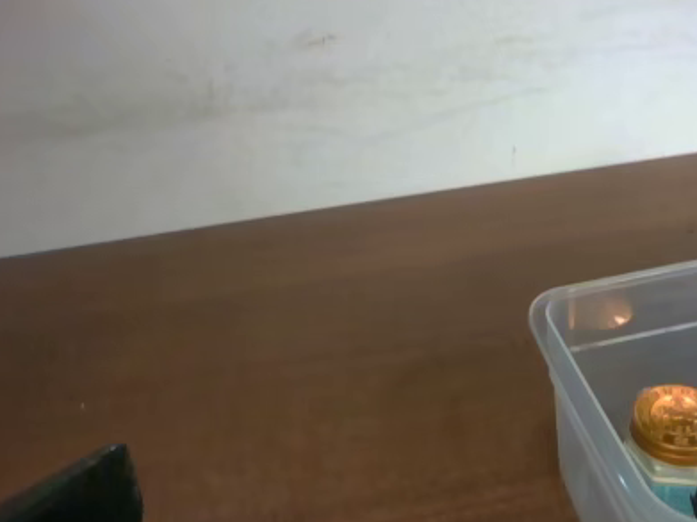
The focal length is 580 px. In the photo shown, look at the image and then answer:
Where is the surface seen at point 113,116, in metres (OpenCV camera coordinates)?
(-0.225, -0.139, 0.593)

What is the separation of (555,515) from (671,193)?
1.238 feet

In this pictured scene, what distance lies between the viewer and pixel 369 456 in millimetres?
318

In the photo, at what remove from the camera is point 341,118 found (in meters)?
0.585

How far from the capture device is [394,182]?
2.016 ft

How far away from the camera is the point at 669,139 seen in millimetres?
580

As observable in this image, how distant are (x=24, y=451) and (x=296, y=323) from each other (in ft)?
0.617

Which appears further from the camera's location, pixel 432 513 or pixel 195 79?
pixel 195 79

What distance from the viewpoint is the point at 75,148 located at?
61.0cm

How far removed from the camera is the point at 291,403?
0.371 meters

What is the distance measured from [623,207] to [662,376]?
0.282 metres

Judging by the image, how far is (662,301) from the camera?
249 millimetres

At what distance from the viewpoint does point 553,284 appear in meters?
0.425

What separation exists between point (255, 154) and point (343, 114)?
0.098 metres

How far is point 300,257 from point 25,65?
0.310m

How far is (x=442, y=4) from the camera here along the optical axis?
53.2cm

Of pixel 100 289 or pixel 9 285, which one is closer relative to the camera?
pixel 100 289

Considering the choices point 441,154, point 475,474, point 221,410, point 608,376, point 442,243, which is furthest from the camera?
point 441,154

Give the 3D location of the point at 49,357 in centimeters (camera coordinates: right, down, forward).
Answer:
(-22.8, 7.4, 47.6)

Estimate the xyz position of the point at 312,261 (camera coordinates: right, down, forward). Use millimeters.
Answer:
(-30, 0, 531)

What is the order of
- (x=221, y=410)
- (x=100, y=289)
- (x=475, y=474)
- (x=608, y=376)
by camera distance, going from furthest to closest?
(x=100, y=289)
(x=221, y=410)
(x=475, y=474)
(x=608, y=376)

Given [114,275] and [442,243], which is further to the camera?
[114,275]

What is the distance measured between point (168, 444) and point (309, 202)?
1.062 feet
